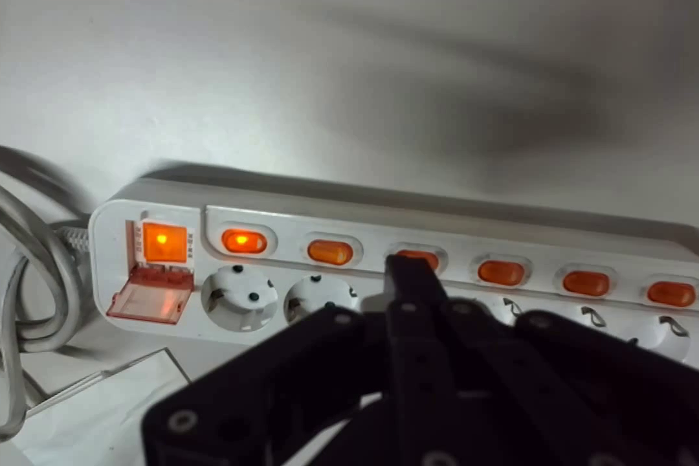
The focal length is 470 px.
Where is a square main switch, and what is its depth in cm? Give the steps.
Position in the image: (164, 241)
Edge pixels: (143, 243), (187, 243)
Span in pixels = 187 - 143 = 44 px
Real span ≈ 2.2 cm
Depth = focal length * real span / span in pixels = 470 * 2.2 / 44 = 23.5 cm
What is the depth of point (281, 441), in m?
0.099
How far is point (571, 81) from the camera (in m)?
0.232
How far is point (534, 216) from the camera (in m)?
0.260
